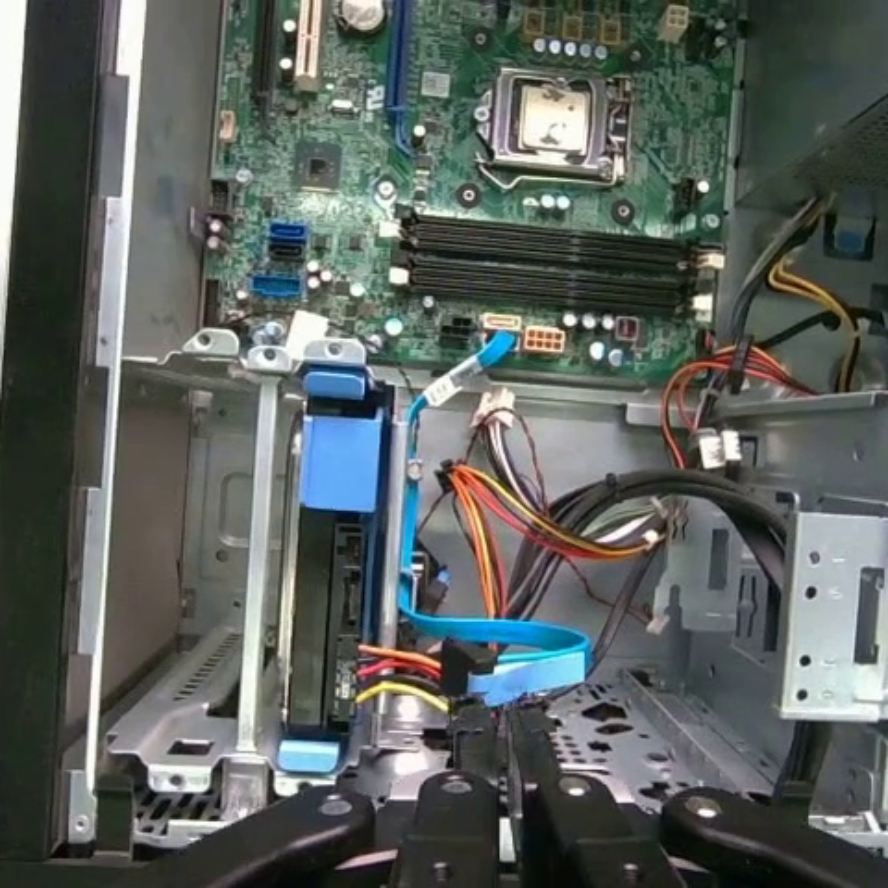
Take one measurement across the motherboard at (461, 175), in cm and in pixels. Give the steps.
True span ≈ 24.7 cm
Endpoints: (215, 157), (724, 196)
Span in pixels = √((724 − 215)² + (196 − 157)²) = 510 px
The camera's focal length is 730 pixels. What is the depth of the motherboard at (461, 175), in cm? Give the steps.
Distance = focal length × true span ÷ span in pixels = 730 × 24.7 ÷ 510 = 35.4 cm
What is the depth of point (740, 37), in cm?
36.5
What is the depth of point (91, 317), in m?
0.192
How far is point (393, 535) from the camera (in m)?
0.221
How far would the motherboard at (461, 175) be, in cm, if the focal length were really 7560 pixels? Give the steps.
Distance = focal length × true span ÷ span in pixels = 7560 × 24.7 ÷ 510 = 366.1 cm
